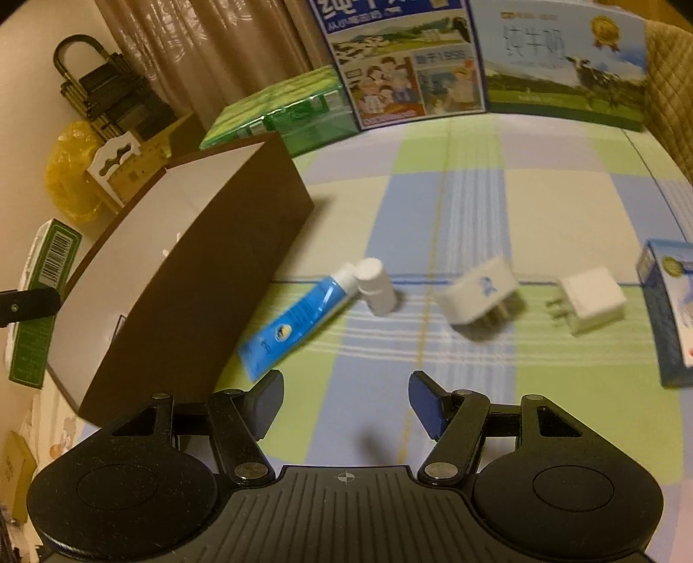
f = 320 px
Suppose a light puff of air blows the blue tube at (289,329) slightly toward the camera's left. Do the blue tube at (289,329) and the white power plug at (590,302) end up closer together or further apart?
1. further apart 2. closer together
1. further apart
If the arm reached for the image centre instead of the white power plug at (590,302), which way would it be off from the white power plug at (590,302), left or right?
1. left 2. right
1. left
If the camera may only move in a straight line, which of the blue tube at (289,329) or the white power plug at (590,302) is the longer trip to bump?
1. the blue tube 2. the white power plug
1. the blue tube
